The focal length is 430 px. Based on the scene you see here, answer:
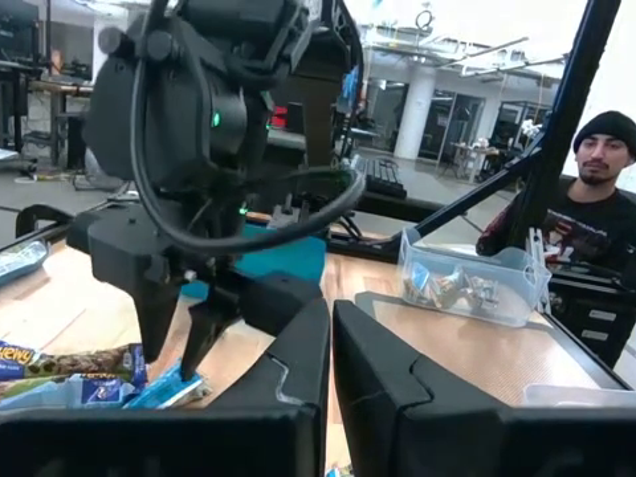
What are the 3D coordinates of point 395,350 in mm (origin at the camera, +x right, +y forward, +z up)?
(14, 77, -20)

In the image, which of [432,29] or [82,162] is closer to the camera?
[82,162]

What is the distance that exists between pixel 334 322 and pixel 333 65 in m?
0.469

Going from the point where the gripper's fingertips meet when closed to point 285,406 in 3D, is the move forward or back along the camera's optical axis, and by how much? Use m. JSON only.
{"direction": "back", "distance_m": 0.052}

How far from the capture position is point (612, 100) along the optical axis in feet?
11.504

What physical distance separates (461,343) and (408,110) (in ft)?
14.166

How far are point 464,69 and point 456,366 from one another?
4.557m

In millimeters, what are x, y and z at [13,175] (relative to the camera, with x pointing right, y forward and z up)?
(-2598, 3484, 539)

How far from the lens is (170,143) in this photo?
0.651ft

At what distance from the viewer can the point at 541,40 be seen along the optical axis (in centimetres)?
426.9

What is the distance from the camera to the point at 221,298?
29.8cm

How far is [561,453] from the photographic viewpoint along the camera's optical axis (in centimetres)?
3.7

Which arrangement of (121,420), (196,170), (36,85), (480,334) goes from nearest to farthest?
(121,420)
(196,170)
(480,334)
(36,85)

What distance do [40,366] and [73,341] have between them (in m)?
0.074

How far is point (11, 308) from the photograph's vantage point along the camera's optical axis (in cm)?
43.0

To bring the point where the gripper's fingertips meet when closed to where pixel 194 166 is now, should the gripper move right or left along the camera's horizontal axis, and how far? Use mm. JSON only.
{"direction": "left", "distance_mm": 61}

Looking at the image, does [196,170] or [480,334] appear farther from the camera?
[480,334]

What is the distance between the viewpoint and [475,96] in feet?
14.579

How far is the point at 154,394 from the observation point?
1.080 ft

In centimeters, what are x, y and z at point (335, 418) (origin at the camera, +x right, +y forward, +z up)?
(1.6, 38.3, -16.1)

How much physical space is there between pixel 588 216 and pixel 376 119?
345.4 centimetres

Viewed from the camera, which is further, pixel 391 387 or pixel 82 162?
pixel 82 162

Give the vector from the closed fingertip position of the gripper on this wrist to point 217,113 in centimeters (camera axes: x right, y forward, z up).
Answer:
(-5.3, 10.4, 8.3)

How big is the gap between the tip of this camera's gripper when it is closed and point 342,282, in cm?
60.2

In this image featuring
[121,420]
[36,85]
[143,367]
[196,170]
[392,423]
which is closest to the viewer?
[121,420]

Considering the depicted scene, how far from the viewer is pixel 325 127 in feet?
2.040

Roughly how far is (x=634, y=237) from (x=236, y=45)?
44.58 inches
